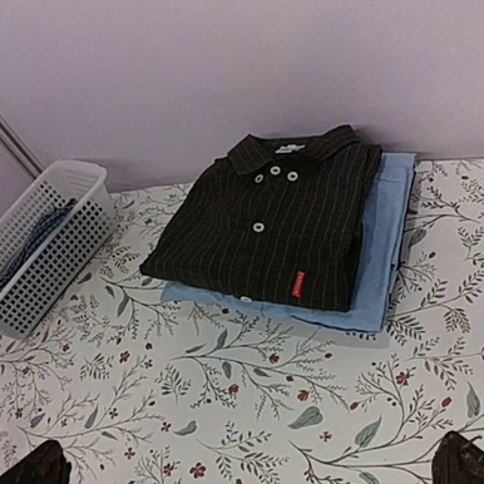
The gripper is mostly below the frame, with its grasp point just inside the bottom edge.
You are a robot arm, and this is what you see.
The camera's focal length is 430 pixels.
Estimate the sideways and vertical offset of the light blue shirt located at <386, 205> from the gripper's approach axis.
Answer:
The alignment correction needed for the light blue shirt located at <386, 205> in gripper coordinates is 151 mm to the right and 58 mm down.
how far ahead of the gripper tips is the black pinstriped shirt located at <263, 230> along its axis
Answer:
The black pinstriped shirt located at <263, 230>: 338 mm.
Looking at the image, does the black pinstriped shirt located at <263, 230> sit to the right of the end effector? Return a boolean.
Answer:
true
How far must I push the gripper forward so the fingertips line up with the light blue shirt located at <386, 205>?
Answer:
The light blue shirt located at <386, 205> is 352 mm ahead.
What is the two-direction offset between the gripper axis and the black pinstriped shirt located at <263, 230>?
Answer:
Aligning the claw with the black pinstriped shirt located at <263, 230> in the gripper's own frame takes 19 mm to the right and 81 mm down.
